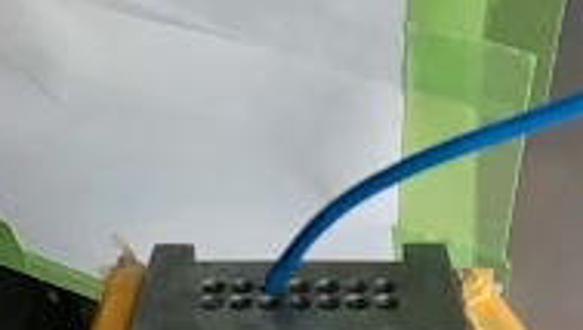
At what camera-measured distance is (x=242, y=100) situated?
33.9cm

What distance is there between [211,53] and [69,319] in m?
0.633

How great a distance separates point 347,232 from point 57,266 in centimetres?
22.0

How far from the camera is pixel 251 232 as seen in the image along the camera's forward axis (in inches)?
15.42

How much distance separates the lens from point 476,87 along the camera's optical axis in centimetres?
27.7

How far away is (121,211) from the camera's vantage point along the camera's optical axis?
441mm

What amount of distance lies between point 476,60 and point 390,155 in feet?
0.190

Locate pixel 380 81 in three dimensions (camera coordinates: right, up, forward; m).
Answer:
(0.028, 0.026, 0.295)

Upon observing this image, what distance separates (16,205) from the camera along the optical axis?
49.3 centimetres

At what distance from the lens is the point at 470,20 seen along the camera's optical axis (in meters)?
0.261

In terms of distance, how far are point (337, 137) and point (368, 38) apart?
0.048m

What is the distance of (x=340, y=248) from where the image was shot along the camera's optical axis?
365 millimetres

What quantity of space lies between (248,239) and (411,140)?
4.52 inches

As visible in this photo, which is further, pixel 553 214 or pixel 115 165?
pixel 115 165

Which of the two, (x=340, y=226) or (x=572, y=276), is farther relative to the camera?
(x=340, y=226)

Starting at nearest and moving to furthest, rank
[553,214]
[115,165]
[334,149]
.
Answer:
[553,214]
[334,149]
[115,165]

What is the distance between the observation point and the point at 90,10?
0.359 metres

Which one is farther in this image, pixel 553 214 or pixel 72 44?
pixel 72 44

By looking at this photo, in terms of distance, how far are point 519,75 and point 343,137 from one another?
0.074m

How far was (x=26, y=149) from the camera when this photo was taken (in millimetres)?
457

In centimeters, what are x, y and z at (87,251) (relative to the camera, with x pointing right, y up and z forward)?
(-10.6, -4.5, 48.4)

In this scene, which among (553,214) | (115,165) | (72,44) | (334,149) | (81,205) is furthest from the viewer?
(81,205)

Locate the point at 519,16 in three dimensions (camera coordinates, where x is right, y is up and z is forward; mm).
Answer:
(62, 40, 253)
